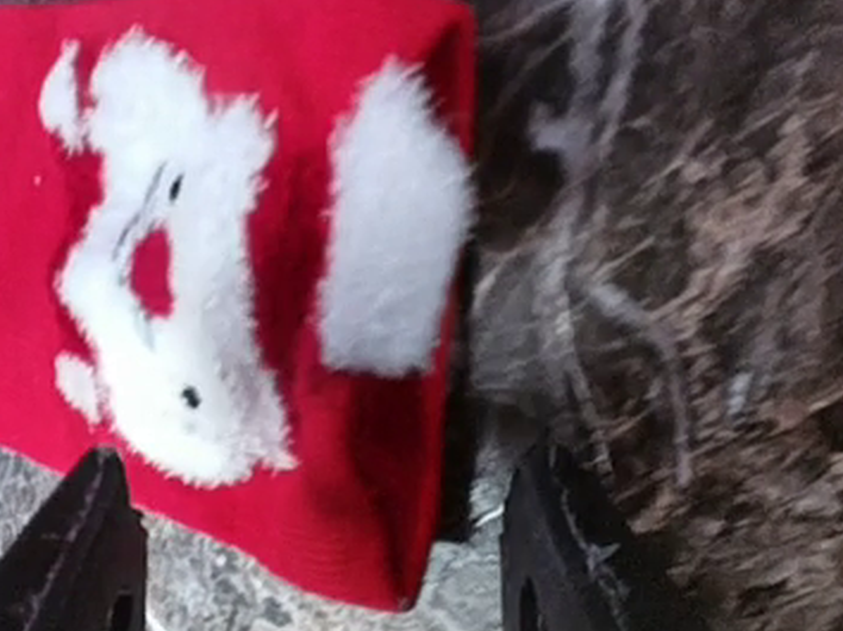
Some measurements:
To set a cup down as far from the face motif as possible, which side of the image should it go on, right or left?
A) left B) right

B

Scanning the photo from the right edge inward, does the white fluffy tuft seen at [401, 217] show up later than the face motif?
A) no B) yes

A

